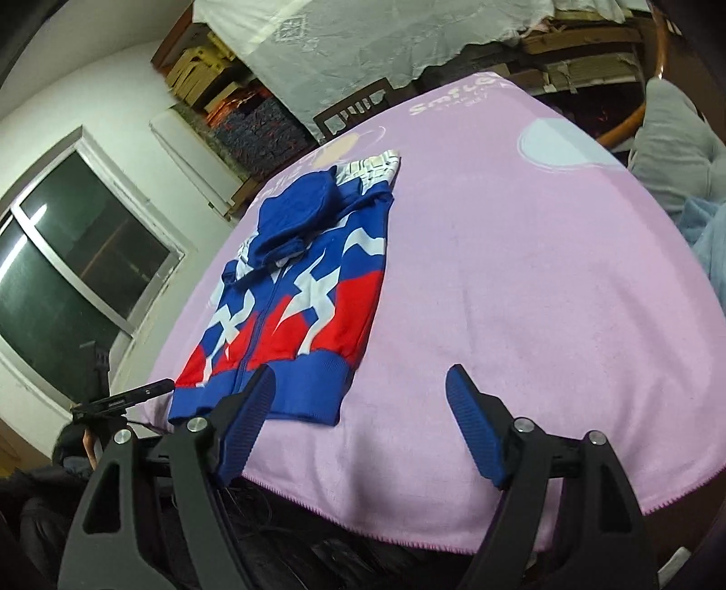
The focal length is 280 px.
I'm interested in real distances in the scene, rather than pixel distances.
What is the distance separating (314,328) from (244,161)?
5.855 feet

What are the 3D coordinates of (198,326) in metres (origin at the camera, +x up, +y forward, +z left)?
(-0.054, 0.486, 0.317)

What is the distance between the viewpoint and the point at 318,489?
16.1 centimetres

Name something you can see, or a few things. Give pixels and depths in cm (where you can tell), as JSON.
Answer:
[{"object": "dark window", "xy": [68, 263]}, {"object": "sweater", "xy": [313, 290], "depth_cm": 30.3}, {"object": "grey cushion", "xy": [671, 140]}]

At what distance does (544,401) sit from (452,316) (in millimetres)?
91

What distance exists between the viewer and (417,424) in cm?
15.8

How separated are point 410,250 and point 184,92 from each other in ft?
6.40

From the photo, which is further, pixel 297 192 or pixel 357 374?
pixel 297 192

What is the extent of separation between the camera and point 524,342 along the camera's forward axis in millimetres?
150

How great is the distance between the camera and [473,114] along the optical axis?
407 millimetres

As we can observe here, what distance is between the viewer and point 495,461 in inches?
2.47

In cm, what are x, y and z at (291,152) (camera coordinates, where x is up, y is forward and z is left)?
(88.0, 149.9, 41.5)

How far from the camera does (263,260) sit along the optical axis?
0.39 metres

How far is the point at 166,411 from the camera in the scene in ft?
1.19

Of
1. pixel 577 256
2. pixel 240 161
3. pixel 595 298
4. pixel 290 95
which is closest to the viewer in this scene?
pixel 595 298

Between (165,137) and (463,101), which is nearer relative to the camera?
(463,101)

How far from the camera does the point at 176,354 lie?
0.48m

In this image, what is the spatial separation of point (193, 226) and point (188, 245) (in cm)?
11.7
